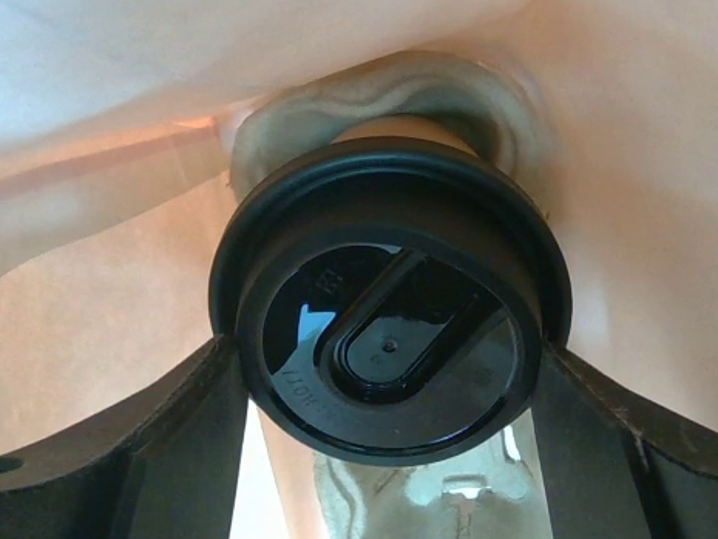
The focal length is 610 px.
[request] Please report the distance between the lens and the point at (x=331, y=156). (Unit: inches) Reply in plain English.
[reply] Approximately 5.1 inches.
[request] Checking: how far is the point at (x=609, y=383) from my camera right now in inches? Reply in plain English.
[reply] Its depth is about 4.3 inches.
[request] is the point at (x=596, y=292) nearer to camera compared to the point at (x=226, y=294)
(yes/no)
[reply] no
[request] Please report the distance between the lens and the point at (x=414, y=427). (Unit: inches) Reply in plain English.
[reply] Maybe 5.7 inches.
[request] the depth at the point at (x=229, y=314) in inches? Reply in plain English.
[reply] Estimated at 5.7 inches.
